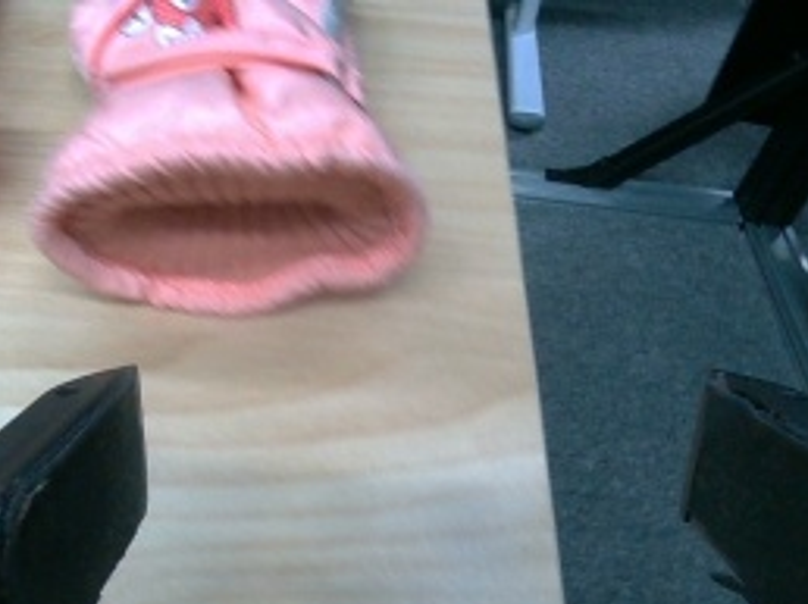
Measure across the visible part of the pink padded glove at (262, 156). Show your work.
True span: about 8.2 cm
Endpoints: (57, 156), (396, 156)
Span in pixels = 396 - 57 = 339 px
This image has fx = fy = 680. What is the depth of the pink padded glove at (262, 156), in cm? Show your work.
Depth = focal length * true span / span in pixels = 680 * 8.2 / 339 = 16.4 cm
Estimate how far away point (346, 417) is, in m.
0.175
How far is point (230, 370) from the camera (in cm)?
18.2
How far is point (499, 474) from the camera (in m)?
0.167
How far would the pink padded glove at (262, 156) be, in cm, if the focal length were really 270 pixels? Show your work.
Depth = focal length * true span / span in pixels = 270 * 8.2 / 339 = 6.5 cm
